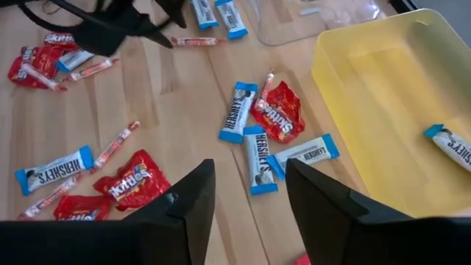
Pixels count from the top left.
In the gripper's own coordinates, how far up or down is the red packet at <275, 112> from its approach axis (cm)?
Move the gripper 4.1 centimetres down.
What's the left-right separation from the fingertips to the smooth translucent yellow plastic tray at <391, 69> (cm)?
24.1 centimetres right.
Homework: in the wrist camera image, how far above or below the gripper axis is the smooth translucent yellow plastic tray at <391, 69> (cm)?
1.4 centimetres up relative to the gripper axis.
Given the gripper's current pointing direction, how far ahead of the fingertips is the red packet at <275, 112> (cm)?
I'd say 23.4 centimetres.
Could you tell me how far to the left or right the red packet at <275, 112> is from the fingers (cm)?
Probably 4.9 centimetres right.
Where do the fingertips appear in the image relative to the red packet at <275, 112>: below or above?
In the image, the fingertips are below the red packet at <275, 112>.
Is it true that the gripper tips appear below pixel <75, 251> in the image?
No.
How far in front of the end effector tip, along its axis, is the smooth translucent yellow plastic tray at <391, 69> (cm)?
Approximately 29.2 centimetres.
